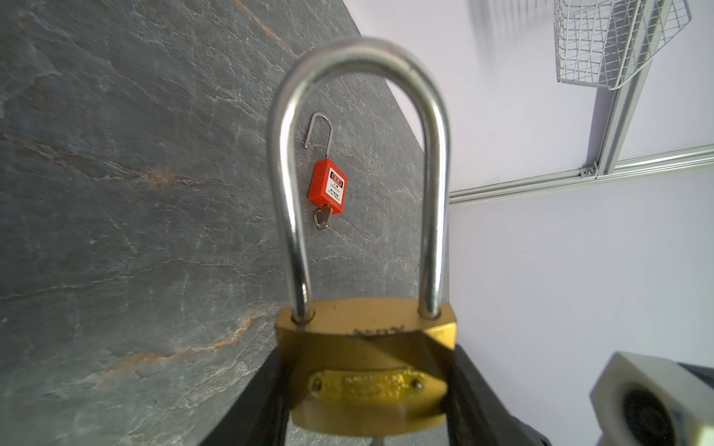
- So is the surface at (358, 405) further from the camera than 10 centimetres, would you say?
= no
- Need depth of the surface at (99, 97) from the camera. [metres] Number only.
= 0.139
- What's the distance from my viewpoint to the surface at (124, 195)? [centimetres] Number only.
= 14.3
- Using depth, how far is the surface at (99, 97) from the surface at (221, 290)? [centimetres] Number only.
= 12.7
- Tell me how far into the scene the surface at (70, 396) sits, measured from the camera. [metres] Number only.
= 0.119
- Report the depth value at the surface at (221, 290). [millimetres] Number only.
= 182
